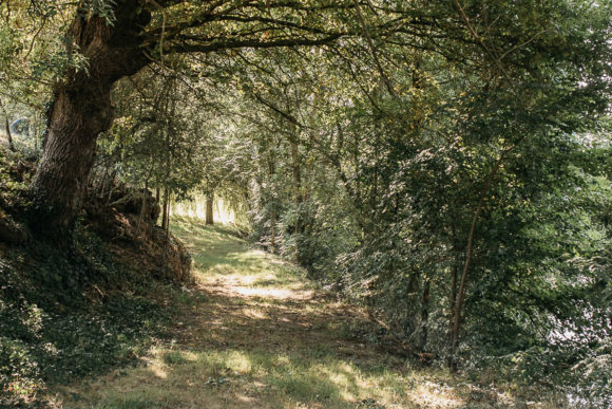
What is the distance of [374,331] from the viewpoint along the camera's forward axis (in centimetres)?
1427

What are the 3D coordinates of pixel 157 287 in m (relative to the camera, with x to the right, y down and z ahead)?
(-4.01, 2.25, 15.27)

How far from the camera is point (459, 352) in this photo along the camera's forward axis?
11.2m

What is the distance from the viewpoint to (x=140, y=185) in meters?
15.2

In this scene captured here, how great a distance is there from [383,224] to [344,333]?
12.5ft

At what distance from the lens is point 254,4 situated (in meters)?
10.4

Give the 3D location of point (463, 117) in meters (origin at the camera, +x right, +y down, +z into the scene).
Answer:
(2.44, -1.36, 9.56)

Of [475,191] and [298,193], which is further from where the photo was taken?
[298,193]

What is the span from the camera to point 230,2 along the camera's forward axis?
10.6 metres

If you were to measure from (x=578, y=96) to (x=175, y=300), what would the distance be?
10.3 metres

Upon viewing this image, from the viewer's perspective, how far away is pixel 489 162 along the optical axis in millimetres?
9744

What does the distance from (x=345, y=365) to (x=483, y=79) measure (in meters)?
5.48

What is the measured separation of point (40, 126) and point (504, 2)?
39.4 ft

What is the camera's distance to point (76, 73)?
1130 centimetres

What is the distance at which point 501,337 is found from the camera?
10.7m

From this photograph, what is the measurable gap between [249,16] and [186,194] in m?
7.75

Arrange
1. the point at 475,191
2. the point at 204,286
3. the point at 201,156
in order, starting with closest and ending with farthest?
the point at 475,191 < the point at 201,156 < the point at 204,286

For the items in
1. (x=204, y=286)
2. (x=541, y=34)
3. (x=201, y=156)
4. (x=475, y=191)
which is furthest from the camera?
(x=204, y=286)

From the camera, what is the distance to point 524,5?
8338 millimetres

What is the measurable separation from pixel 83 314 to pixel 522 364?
7.93 meters

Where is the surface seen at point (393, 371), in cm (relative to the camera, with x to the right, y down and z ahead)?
(154, 304, 1082)

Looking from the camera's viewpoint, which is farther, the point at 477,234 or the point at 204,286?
the point at 204,286
